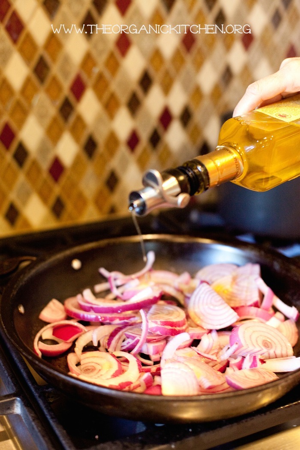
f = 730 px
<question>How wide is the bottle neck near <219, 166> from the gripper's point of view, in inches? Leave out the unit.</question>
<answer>1.2</answer>
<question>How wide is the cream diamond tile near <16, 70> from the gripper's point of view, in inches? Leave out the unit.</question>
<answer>1.1</answer>
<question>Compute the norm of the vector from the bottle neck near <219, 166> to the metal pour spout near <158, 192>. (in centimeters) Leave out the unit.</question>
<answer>7.1</answer>
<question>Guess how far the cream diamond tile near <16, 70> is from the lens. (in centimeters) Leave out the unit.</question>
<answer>85.0</answer>
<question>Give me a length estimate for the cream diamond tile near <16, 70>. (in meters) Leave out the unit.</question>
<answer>0.046</answer>
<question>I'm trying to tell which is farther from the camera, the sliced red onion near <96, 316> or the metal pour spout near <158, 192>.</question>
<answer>sliced red onion</answer>
